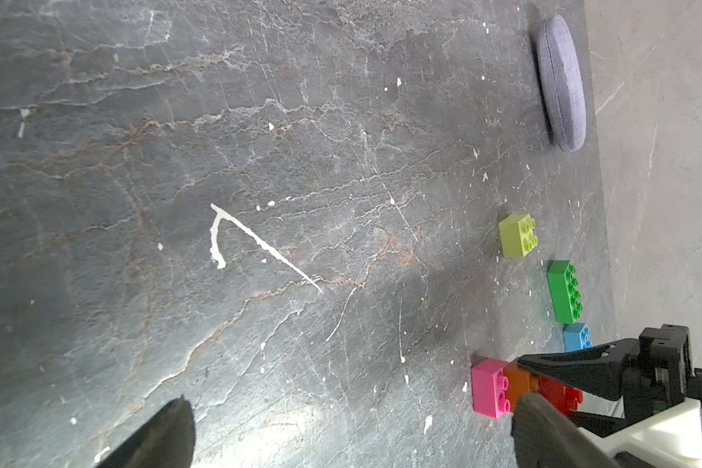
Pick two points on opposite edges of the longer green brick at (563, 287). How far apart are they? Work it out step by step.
True span ~ 7.2 cm
Edge pixels: (558, 261), (571, 323)
Span in the image = sqrt((571 - 558)**2 + (323 - 261)**2) = 63 px
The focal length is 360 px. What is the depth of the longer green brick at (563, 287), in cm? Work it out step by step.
Depth = focal length * true span / span in the image = 360 * 7.2 / 63 = 41.1 cm
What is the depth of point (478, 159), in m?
0.325
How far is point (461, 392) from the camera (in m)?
0.276
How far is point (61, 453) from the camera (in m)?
0.110
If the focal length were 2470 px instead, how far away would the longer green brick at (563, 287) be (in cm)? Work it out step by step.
Depth = focal length * true span / span in the image = 2470 * 7.2 / 63 = 282.3 cm
